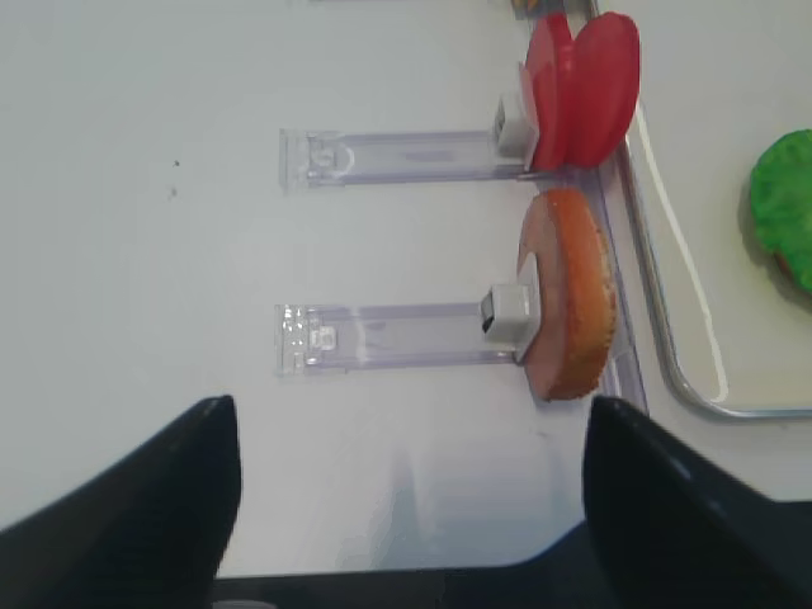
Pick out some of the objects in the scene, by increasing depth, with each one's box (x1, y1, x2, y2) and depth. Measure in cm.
brown round toy food: [519, 188, 617, 400]; 24.6 cm
red toy food piece: [566, 13, 641, 167]; 30.7 cm
red toy food piece: [525, 13, 573, 170]; 31.5 cm
clear plastic rail: [275, 303, 514, 376]; 32.4 cm
green toy vegetable: [750, 129, 812, 293]; 34.5 cm
clear plastic rail: [279, 129, 525, 192]; 37.2 cm
metal tray: [590, 0, 812, 420]; 40.0 cm

